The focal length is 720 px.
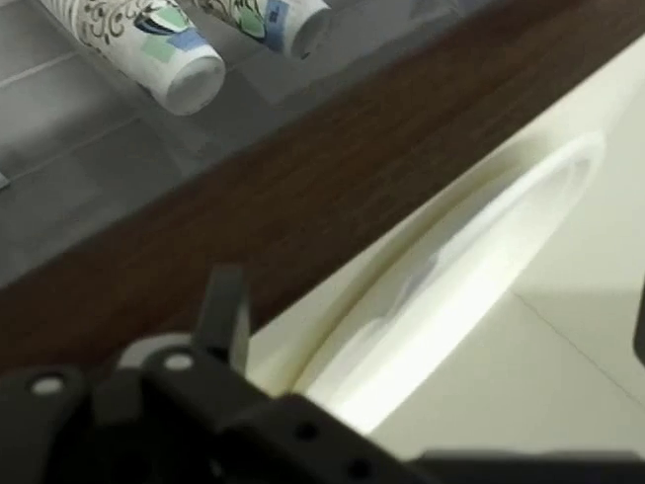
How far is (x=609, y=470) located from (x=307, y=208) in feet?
0.497

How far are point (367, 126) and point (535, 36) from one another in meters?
0.096

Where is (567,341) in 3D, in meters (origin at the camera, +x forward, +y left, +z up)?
(0.622, -0.207, -0.084)

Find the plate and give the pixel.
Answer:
(447, 291)

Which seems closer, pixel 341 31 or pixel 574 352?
pixel 574 352

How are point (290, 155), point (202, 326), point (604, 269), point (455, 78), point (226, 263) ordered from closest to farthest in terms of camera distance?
point (202, 326)
point (226, 263)
point (290, 155)
point (455, 78)
point (604, 269)

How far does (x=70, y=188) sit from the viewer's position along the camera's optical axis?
2.119ft

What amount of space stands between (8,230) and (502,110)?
1.566ft

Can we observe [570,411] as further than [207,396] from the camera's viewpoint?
Yes

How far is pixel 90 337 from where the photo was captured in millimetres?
200

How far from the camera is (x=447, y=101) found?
27.1 cm

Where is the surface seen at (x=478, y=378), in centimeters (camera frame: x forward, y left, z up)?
(59.7, -12.7, -11.1)

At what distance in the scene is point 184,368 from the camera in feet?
0.373

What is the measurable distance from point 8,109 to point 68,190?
4.33 inches

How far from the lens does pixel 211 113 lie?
2.370ft

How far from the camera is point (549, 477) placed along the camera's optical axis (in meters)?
0.094

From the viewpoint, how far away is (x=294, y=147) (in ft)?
0.811

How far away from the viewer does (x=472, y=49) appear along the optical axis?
0.290m
